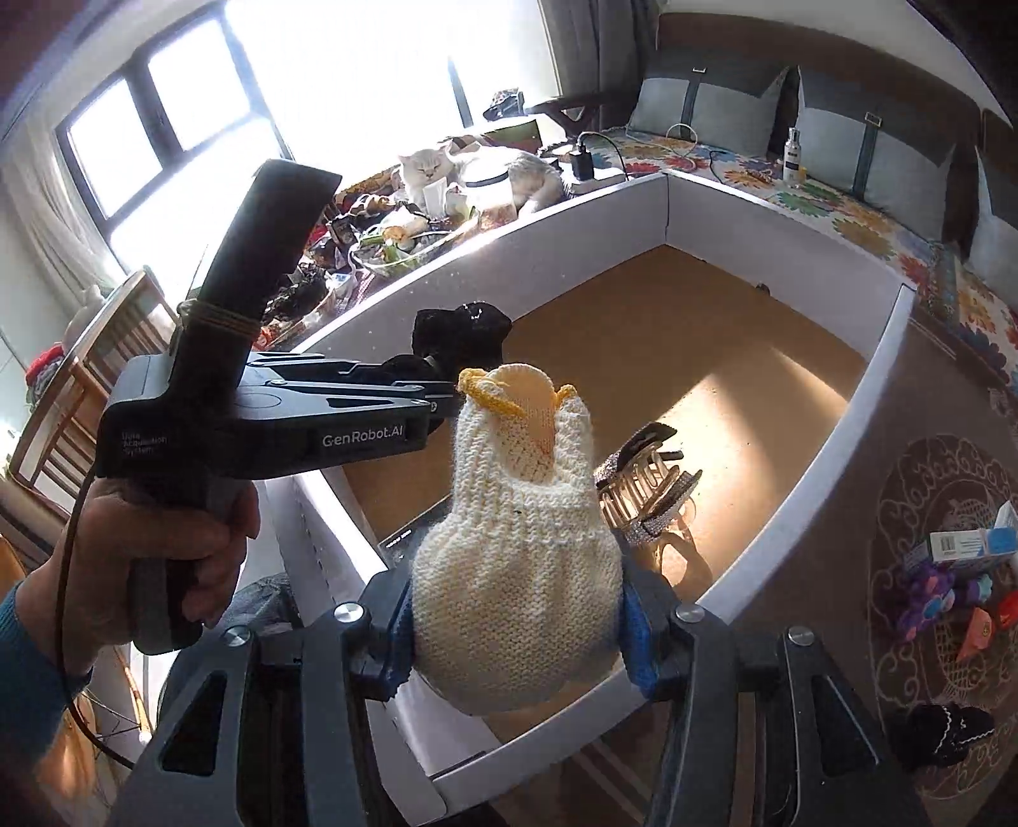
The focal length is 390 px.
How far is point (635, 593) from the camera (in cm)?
8.8
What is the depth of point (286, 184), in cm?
8.1
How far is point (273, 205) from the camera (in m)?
0.082
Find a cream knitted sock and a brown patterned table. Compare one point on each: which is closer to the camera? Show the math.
Cream knitted sock: pixel (516, 535), depth ~ 9.2 cm
Brown patterned table: pixel (828, 573), depth ~ 18.5 cm
Compare the depths: 9.2 < 18.5
Closer: cream knitted sock
